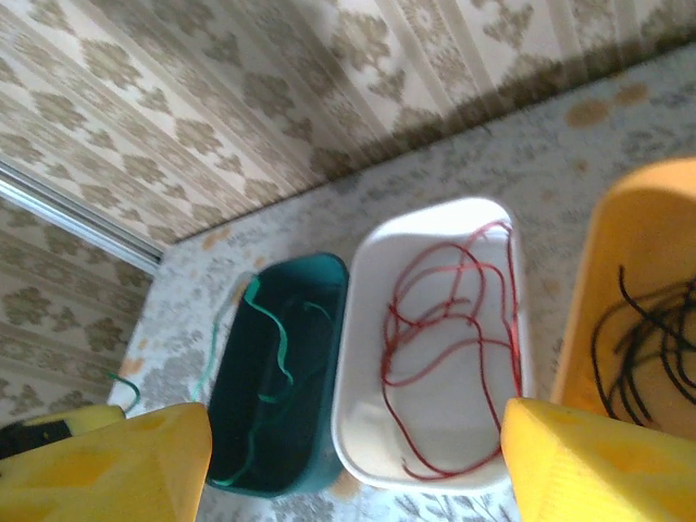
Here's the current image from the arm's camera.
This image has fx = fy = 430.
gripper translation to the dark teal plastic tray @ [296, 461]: Left: 0.055 m; down: 0.297 m; forward: 0.235 m
